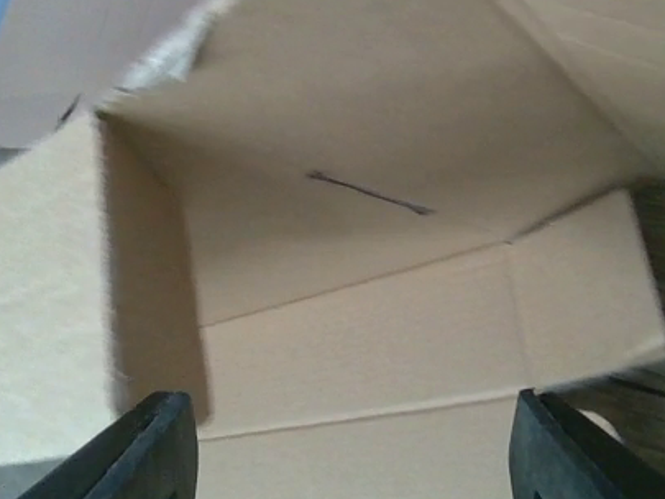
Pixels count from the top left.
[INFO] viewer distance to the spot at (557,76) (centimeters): 13.7
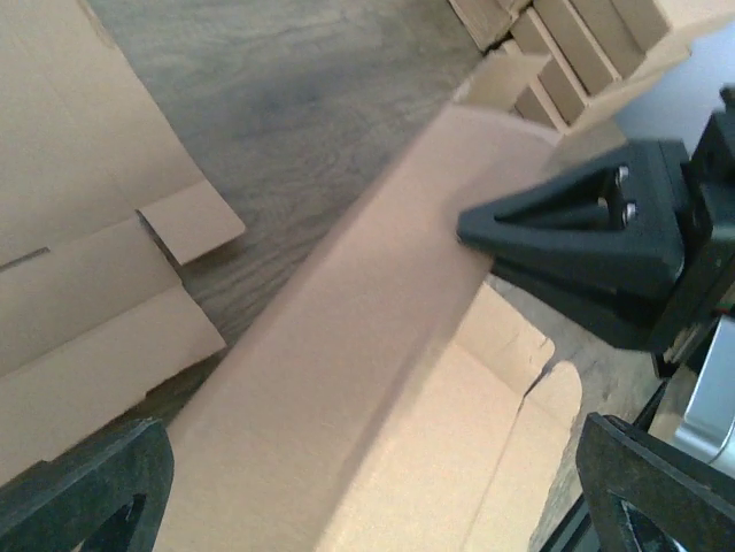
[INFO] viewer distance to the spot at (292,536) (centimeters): 12.8
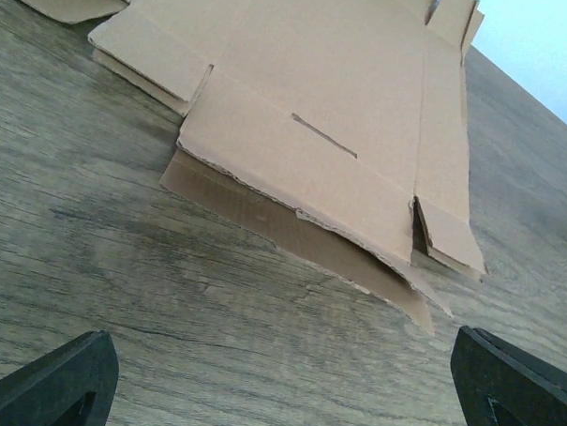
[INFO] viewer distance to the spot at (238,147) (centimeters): 22.3
